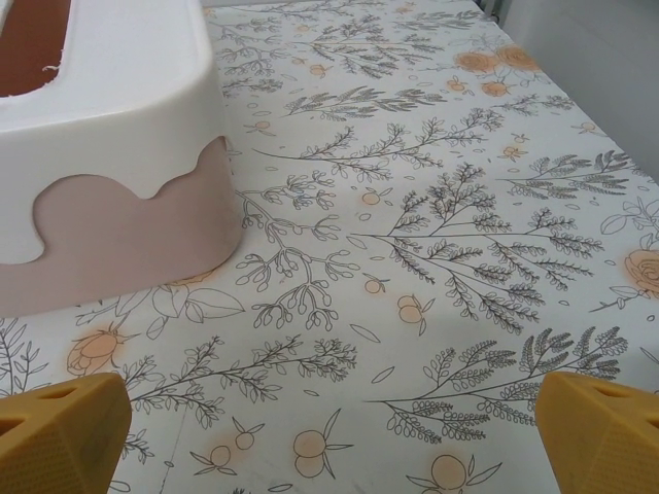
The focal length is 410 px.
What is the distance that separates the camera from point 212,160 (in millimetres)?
138

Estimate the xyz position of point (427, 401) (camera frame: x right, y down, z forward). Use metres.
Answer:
(0.036, 0.058, 0.150)

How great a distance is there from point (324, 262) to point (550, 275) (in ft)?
0.345

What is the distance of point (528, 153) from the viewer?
24.4 cm

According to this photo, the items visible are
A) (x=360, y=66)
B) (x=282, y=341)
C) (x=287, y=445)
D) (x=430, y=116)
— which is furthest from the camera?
(x=360, y=66)

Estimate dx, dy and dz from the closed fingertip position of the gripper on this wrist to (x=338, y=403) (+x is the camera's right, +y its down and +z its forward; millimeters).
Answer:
(2, 24, 56)

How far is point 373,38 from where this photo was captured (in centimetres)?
33.1

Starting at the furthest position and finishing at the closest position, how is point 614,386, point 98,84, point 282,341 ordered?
1. point 282,341
2. point 98,84
3. point 614,386

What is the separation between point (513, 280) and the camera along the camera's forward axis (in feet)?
0.609

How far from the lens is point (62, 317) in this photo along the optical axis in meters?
0.168

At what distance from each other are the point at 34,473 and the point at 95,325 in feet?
0.363

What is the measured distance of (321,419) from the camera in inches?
5.74

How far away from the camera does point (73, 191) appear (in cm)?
12.5

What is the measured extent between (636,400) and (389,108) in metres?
0.228

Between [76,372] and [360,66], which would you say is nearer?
[76,372]

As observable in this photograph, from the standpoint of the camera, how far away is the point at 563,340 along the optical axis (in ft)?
0.549

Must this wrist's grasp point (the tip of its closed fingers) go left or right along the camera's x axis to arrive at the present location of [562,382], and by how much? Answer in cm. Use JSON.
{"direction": "right", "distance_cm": 4.9}

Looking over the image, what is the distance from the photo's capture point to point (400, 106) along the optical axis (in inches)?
10.66

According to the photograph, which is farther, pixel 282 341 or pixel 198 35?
pixel 282 341

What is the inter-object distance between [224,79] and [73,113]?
193 millimetres

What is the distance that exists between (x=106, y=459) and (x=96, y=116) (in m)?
0.087

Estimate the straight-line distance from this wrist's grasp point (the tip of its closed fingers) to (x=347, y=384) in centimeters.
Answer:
6.3

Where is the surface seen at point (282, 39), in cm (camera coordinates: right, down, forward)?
(-3.9, -16.7, 32.6)

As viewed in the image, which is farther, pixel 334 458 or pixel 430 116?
pixel 430 116

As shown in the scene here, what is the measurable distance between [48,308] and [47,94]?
3.60 inches

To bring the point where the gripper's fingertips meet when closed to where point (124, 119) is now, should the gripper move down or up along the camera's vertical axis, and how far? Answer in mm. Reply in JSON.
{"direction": "up", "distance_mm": 70}

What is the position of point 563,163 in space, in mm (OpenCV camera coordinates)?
(138, -49, 239)
